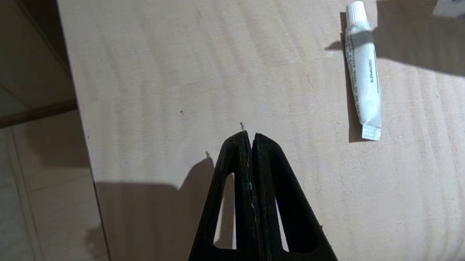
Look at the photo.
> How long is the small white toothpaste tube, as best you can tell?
I'd say 7.6 cm.
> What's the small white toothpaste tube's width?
That'd be about 1.4 cm.
